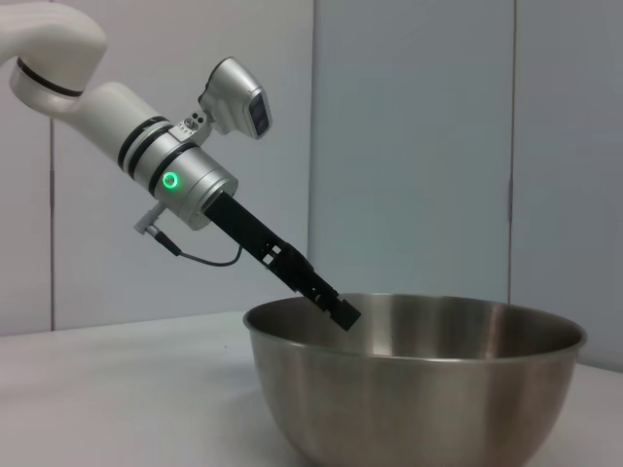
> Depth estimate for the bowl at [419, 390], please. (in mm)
297 mm
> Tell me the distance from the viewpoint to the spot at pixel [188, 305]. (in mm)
881 mm
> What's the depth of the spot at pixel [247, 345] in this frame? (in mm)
705 mm
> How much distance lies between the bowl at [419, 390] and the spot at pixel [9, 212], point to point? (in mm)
619 mm
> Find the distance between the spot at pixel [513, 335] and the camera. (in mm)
428 mm
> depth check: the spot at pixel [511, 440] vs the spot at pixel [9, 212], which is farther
The spot at pixel [9, 212]
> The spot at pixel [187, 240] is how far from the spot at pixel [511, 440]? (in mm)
641 mm
